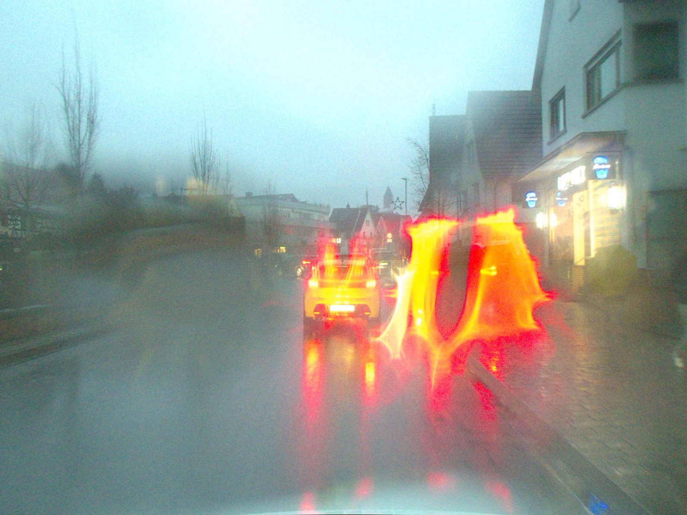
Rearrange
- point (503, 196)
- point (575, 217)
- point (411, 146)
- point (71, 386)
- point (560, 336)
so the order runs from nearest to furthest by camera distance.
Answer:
point (71, 386), point (560, 336), point (575, 217), point (411, 146), point (503, 196)

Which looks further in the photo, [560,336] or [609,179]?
[609,179]

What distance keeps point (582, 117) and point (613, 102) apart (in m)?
2.52

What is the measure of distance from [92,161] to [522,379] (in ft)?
38.8

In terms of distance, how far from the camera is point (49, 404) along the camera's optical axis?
7.12 meters

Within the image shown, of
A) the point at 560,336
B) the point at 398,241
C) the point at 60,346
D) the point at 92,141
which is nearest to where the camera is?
the point at 60,346

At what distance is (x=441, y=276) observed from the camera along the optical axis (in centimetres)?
1717

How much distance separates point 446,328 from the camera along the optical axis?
48.3ft

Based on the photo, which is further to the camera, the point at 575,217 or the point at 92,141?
the point at 575,217

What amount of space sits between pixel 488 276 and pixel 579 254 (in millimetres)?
3824

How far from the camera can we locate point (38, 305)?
12.7 metres

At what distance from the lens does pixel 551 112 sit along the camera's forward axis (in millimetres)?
21966

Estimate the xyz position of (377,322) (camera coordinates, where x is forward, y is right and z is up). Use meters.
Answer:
(14.62, 0.72, -1.31)

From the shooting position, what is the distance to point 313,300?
1462cm

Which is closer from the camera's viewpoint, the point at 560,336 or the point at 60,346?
the point at 60,346

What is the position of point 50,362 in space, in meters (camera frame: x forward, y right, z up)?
(9.88, -4.18, -1.41)

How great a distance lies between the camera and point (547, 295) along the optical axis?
21.3m

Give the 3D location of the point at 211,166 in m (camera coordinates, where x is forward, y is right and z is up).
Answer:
(30.37, -5.78, 3.79)

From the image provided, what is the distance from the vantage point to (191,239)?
190ft

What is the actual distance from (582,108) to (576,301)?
16.0ft

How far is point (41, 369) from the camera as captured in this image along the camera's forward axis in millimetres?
9235

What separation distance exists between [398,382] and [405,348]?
10.1 feet

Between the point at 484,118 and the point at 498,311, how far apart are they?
869 inches
